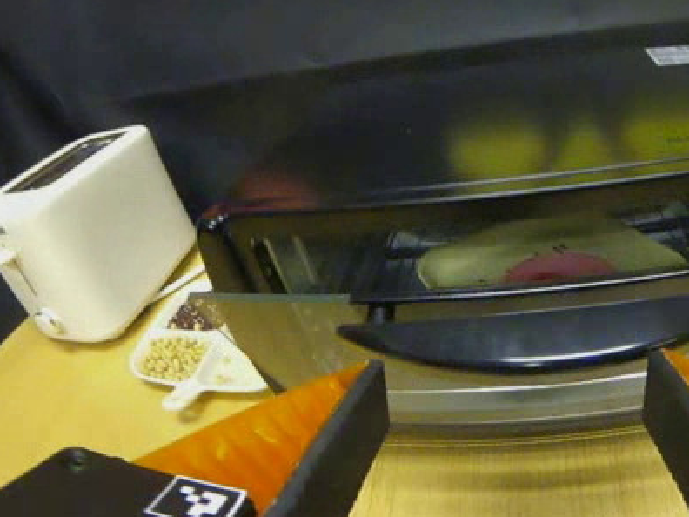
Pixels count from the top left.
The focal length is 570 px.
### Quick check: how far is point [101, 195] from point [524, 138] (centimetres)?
39.0 cm

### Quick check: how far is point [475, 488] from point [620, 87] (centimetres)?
26.4 cm

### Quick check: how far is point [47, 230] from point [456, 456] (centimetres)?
35.2 cm

